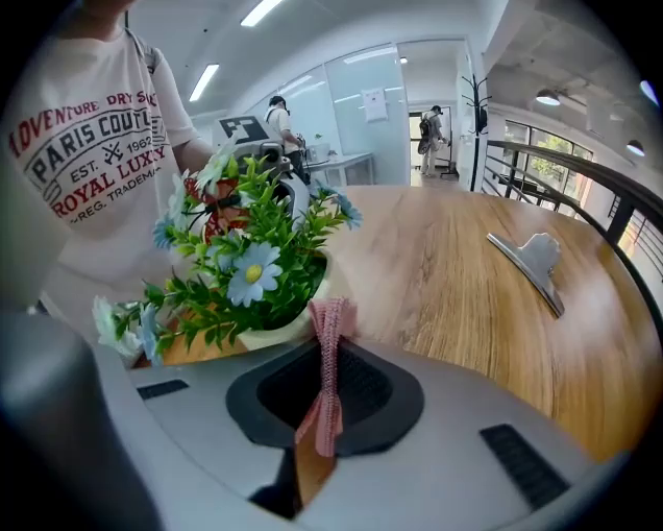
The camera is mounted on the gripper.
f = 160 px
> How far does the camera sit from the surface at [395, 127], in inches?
Its depth is about 66.3 inches.
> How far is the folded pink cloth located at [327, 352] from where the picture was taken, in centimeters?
Around 9.8 centimeters.
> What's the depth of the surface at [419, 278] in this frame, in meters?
The depth is 0.197 meters.
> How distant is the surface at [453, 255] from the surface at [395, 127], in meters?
About 2.511 meters apart.
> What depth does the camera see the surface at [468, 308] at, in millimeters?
Somewhere near 145 millimeters.
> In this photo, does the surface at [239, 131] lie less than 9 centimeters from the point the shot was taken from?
no
